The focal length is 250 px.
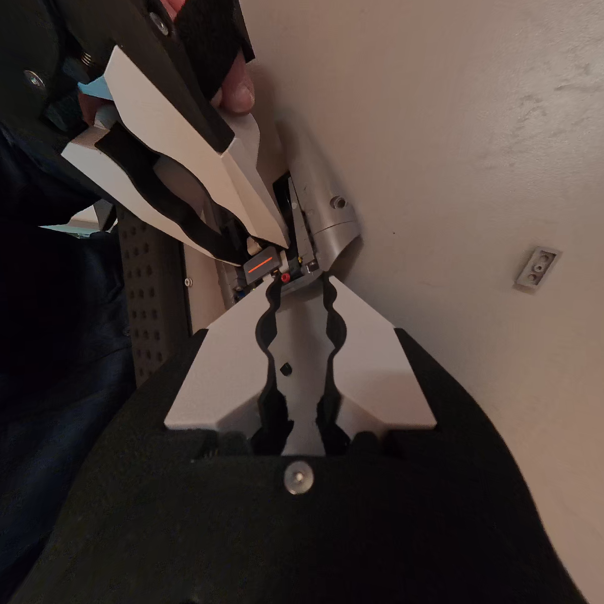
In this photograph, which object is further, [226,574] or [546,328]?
[546,328]

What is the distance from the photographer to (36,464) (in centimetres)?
22.5

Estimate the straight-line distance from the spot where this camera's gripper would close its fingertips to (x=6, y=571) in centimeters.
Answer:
34.0

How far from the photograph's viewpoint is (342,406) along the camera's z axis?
71 mm

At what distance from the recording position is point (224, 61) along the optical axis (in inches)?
3.91

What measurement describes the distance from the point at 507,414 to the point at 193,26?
0.199 m

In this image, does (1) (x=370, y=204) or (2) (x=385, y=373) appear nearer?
(2) (x=385, y=373)

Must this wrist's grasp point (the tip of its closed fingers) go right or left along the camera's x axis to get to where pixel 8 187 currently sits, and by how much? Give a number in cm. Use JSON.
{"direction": "left", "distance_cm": 31.2}

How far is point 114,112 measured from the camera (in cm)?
12.2

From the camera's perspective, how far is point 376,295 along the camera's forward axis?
14.4 centimetres

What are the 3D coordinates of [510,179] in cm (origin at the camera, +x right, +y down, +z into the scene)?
(8.8, -5.2, 10.7)

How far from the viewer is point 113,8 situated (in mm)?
73

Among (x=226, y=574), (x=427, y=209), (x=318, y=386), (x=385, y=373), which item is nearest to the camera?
(x=226, y=574)

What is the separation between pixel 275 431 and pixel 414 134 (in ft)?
0.682

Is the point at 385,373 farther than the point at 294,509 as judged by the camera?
Yes

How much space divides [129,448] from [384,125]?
0.556ft

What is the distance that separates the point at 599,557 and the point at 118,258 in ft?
1.562

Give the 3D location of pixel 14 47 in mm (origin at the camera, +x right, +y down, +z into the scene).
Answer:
(-94, -83, 83)

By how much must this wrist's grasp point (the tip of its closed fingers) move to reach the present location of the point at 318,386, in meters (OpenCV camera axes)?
(0.011, 0.072, 0.019)

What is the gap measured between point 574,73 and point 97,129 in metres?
0.200

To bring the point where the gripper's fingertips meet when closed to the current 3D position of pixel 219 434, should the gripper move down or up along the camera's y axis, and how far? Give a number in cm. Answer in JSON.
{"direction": "down", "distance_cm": 4.8}

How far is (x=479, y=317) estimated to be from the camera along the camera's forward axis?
0.117 meters

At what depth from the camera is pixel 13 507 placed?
0.209m

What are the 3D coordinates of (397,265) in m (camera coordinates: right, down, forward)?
(0.052, -0.020, 0.136)

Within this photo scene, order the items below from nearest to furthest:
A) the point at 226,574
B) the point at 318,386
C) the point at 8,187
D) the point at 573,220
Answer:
1. the point at 226,574
2. the point at 573,220
3. the point at 318,386
4. the point at 8,187

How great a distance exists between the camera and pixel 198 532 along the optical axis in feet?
0.139

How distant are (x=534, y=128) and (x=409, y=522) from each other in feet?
0.470
